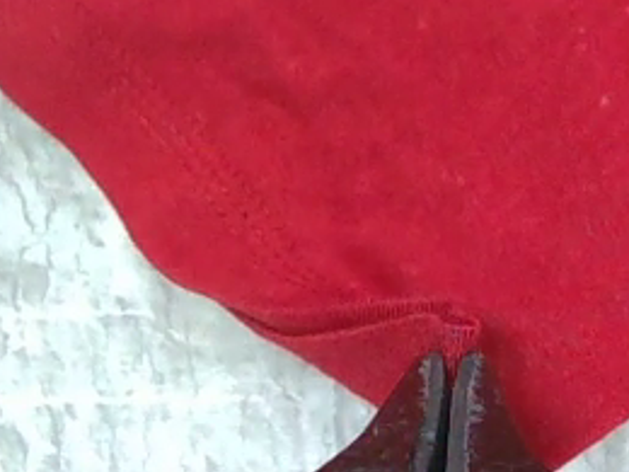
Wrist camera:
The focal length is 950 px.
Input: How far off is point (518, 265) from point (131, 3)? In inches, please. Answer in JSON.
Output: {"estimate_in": 4.1}
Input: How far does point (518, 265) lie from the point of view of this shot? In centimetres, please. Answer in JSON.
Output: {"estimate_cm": 20.6}
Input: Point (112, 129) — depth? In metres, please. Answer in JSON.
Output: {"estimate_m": 0.234}
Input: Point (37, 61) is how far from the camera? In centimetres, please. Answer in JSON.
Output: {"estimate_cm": 23.5}
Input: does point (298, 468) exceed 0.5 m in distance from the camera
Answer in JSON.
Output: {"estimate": false}
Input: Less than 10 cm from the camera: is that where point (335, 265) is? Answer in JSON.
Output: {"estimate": false}
